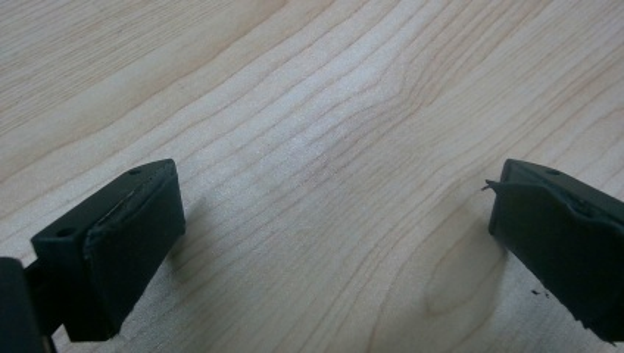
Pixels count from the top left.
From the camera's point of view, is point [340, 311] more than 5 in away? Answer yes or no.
no

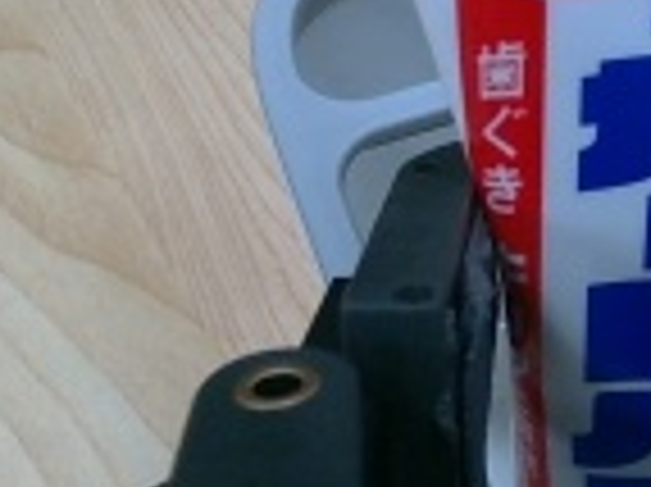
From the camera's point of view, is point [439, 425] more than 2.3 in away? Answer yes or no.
yes

